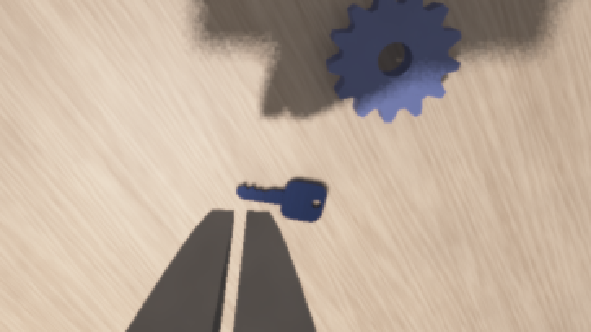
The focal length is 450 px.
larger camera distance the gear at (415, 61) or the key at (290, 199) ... The key.
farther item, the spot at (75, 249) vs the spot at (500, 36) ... The spot at (75, 249).
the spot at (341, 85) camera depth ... 16.9cm.
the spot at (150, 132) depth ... 18.1cm.
